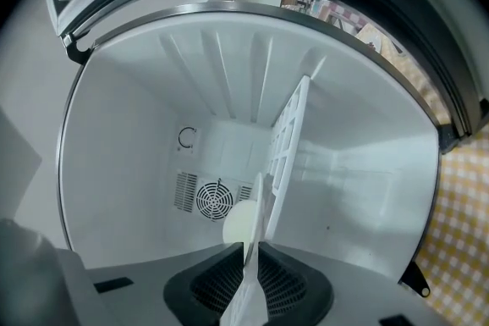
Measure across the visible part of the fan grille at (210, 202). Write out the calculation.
Physical size ≈ 7.8 cm
Opposite edges: (200, 211), (228, 189)
Size in pixels = sqrt((228 - 200)^2 + (211 - 189)^2) = 36 px
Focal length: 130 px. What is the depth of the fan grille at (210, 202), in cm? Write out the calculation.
Depth = focal length * physical size / size in pixels = 130 * 7.8 / 36 = 28.2 cm
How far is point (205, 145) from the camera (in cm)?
25.9
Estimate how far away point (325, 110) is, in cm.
13.1
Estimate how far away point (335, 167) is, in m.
0.256
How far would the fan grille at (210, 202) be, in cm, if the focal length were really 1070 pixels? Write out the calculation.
Depth = focal length * physical size / size in pixels = 1070 * 7.8 / 36 = 231.8 cm
